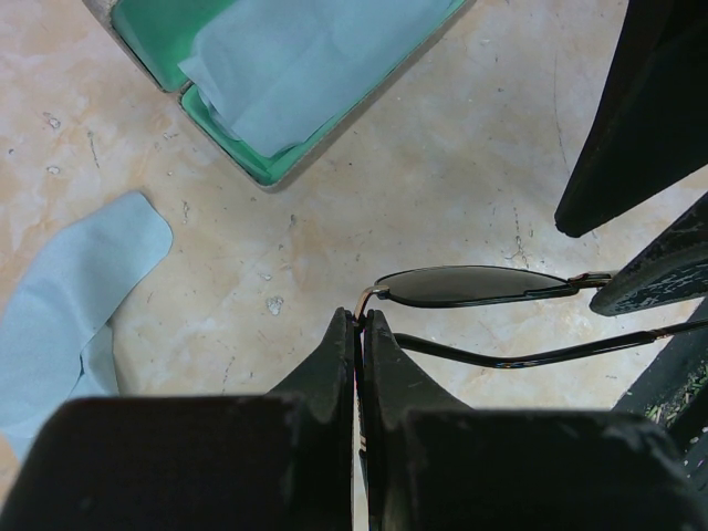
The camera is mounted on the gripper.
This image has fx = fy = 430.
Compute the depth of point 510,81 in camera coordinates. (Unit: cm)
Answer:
23.0cm
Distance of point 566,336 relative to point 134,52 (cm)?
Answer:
23.5cm
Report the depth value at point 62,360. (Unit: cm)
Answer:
19.9cm
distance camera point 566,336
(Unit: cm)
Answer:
22.3cm
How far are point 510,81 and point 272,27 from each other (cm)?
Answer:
12.6cm
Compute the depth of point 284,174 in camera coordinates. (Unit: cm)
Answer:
20.3cm
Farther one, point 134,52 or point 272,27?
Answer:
point 272,27
